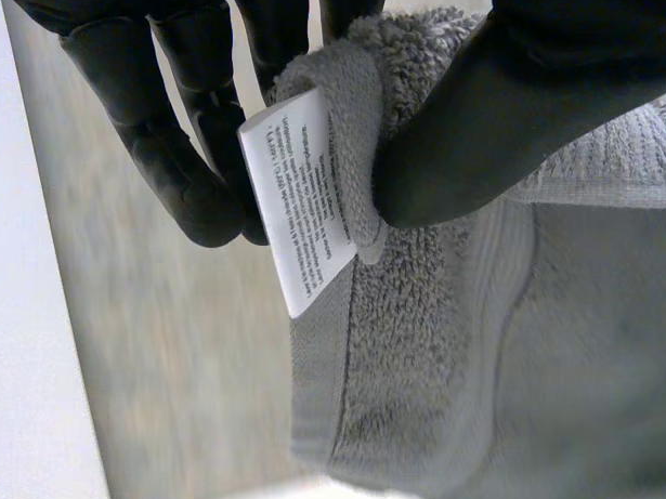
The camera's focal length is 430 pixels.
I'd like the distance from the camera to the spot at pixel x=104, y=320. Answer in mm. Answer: The camera is 525 mm from the spot at pixel x=104, y=320.
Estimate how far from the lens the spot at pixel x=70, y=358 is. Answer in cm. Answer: That's 49.4 cm.
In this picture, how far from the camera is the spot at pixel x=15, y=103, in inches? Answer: 20.0 in or so.
